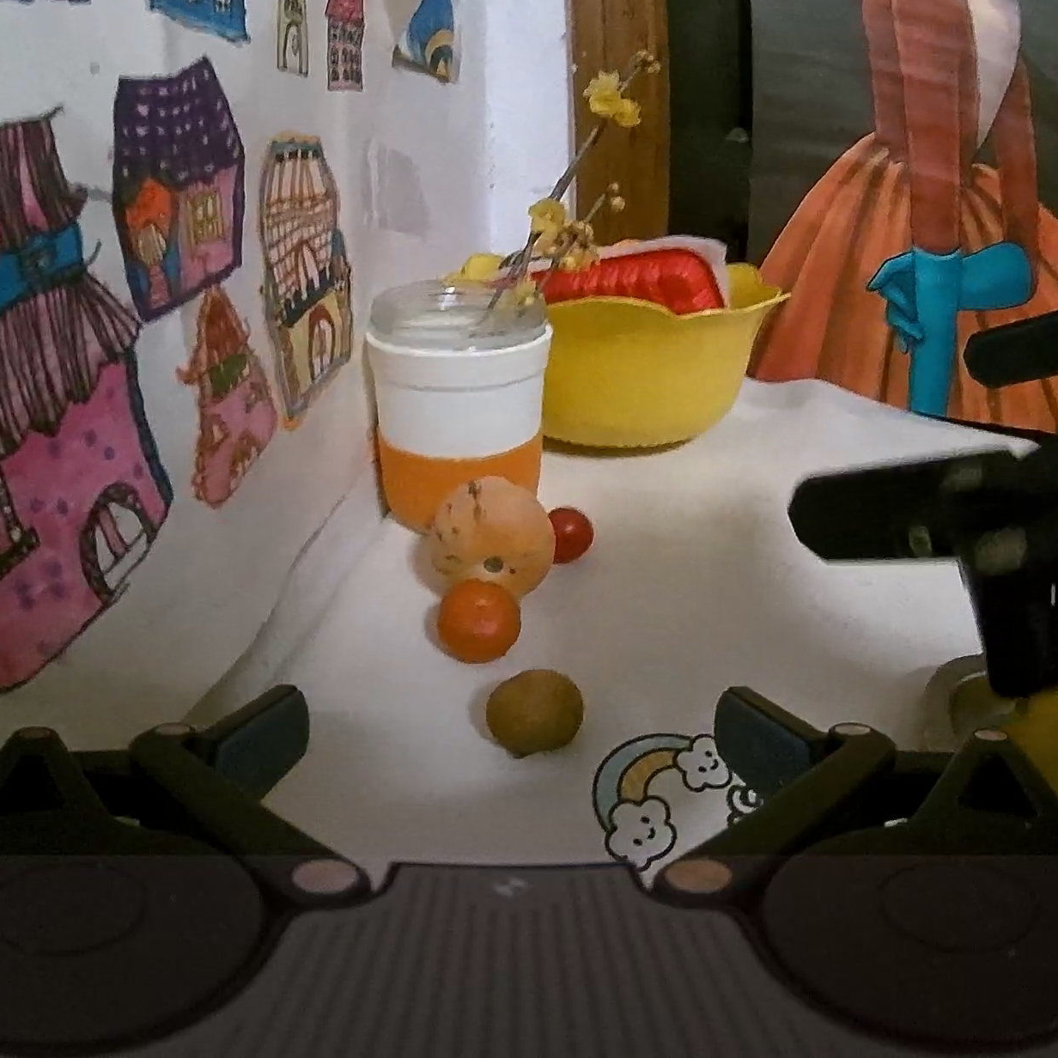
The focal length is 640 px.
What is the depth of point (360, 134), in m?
0.241
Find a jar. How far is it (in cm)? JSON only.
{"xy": [455, 361], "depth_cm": 25.2}
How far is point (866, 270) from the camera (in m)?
0.628
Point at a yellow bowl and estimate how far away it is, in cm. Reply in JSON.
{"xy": [636, 373], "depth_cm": 32.1}
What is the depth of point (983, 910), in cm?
4.0
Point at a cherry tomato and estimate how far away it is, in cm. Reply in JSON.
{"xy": [574, 532], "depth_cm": 28.0}
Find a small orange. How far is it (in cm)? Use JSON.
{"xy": [479, 617], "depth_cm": 22.3}
